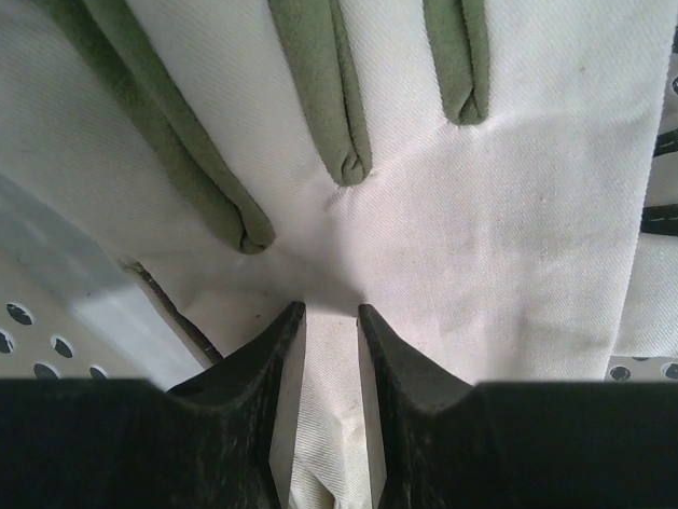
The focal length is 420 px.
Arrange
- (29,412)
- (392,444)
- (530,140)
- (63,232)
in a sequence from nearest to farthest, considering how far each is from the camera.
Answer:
(29,412) → (392,444) → (530,140) → (63,232)

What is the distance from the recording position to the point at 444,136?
4.17 inches

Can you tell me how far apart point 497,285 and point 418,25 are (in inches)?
3.15

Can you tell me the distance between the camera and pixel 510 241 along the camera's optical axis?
0.123m

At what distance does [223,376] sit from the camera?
8.1 centimetres

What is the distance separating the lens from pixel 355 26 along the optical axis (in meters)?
0.083

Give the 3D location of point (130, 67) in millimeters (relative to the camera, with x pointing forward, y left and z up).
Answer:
(85, 42, 38)

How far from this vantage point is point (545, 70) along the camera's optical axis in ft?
0.306

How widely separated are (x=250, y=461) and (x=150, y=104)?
7.4 centimetres

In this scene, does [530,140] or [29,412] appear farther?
[530,140]

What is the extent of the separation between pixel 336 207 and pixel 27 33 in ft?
0.244

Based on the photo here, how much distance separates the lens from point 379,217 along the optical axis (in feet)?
0.389

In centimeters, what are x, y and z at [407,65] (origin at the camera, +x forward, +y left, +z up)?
(9.1, -1.5, 4.1)

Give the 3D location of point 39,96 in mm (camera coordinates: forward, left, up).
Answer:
(84, 60, 32)

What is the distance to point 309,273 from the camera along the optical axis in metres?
0.126

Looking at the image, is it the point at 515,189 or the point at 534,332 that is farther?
the point at 534,332

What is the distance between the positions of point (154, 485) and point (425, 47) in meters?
0.091

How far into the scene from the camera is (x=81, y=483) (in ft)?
0.096

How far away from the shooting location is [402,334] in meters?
0.148

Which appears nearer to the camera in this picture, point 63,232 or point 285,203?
point 285,203

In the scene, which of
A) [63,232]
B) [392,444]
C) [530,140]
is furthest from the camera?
[63,232]

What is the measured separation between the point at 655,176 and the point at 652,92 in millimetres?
44
